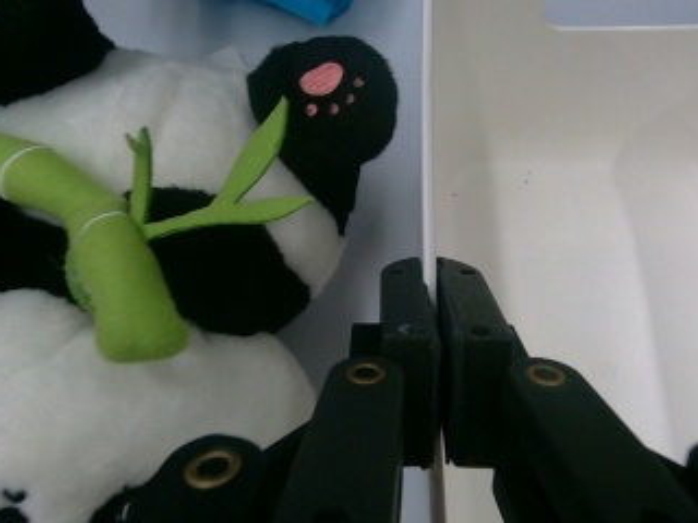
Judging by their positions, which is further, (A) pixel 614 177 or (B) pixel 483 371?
(A) pixel 614 177

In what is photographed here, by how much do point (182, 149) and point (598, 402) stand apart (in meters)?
0.139

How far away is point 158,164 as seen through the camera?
0.501 ft

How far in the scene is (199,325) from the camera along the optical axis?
15.2 centimetres

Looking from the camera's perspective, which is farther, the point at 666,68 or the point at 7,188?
the point at 666,68

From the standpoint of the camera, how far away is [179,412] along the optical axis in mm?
134

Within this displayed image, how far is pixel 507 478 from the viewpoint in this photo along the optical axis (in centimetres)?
6.9

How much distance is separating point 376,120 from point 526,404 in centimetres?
11.0

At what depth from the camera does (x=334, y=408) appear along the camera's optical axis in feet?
0.207

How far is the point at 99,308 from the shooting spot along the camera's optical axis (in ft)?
0.381

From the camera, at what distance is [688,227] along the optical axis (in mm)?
213

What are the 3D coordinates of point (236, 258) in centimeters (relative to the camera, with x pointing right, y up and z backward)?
(-3.5, 0.1, -15.2)

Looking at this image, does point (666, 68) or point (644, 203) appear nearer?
point (666, 68)

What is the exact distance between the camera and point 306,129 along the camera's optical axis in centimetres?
14.9

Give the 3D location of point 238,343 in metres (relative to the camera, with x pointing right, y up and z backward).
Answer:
(-0.036, -0.027, -0.158)

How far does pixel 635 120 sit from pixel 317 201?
16.0 cm

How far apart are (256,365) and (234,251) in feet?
0.124
